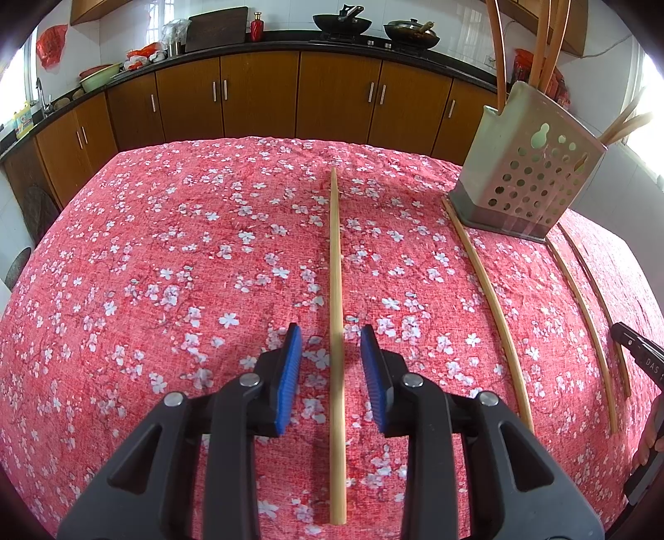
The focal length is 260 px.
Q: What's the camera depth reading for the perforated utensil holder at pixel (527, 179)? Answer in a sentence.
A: It's roughly 7 inches from the lens.
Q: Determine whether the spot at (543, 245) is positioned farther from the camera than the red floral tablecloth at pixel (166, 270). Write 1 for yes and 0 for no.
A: 1
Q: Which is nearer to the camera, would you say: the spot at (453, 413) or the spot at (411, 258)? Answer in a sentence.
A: That would be the spot at (453, 413).
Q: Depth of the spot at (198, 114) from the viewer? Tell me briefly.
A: 40 inches.
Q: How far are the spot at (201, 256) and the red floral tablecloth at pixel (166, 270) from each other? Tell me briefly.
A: Roughly 1 inch in a straight line.
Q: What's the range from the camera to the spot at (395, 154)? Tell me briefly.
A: 11 inches or so.
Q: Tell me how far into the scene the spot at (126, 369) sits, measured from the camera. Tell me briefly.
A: About 4 inches.
